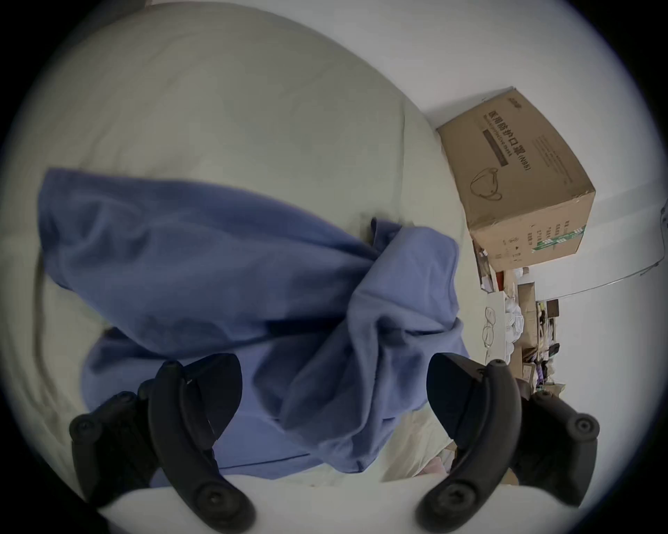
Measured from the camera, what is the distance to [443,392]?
0.233 feet

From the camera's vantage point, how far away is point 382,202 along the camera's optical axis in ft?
0.831

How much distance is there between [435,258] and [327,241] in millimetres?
114

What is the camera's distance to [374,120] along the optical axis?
1.025ft

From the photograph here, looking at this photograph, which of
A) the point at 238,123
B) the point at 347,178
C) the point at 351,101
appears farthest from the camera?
the point at 351,101

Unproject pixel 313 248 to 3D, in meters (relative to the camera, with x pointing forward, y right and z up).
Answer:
(0.162, -0.017, 0.016)

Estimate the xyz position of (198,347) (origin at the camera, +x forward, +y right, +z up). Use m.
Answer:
(0.101, -0.087, -0.051)

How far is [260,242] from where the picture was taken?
14.1 centimetres

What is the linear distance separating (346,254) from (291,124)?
166mm

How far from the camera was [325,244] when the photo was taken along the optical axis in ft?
0.557

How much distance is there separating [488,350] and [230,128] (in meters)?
0.816

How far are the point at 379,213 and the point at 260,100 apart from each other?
8.13 inches

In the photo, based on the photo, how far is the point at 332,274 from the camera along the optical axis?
0.538ft

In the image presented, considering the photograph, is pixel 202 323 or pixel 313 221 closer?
pixel 202 323

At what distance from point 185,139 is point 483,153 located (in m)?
0.873

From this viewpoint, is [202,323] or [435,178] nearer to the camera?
[202,323]

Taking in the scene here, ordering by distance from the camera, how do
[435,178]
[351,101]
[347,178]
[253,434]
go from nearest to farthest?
[253,434], [347,178], [351,101], [435,178]

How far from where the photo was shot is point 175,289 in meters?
0.099

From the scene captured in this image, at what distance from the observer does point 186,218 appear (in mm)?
110

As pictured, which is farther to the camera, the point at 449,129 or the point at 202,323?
the point at 449,129

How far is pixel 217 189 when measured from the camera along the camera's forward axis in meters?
0.123

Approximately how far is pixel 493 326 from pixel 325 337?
0.663m

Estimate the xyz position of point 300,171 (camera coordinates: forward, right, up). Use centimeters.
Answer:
(18.1, -3.3, 9.6)
